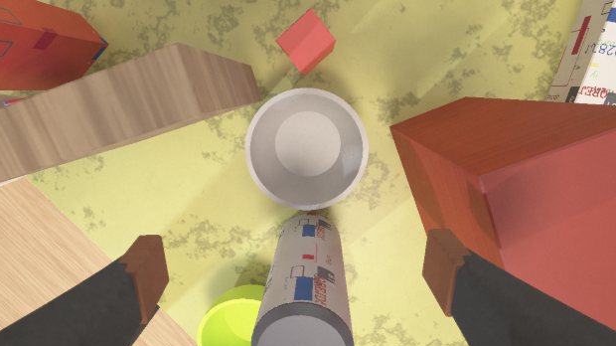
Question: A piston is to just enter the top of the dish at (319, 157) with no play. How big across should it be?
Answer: Approximately 81 mm.

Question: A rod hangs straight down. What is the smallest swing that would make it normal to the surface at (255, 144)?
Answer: Approximately 73 degrees.

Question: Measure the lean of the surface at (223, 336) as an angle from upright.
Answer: Approximately 26 degrees.

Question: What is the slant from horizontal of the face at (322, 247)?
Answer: Approximately 90 degrees.

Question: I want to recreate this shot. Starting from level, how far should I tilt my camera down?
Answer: Approximately 76 degrees.

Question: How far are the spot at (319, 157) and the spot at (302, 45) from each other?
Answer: Approximately 99 mm.

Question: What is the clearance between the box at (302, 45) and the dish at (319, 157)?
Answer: Approximately 9 mm.

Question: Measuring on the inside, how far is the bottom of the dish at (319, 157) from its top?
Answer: Approximately 32 mm.

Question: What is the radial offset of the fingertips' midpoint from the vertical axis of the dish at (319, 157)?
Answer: Approximately 16 mm.

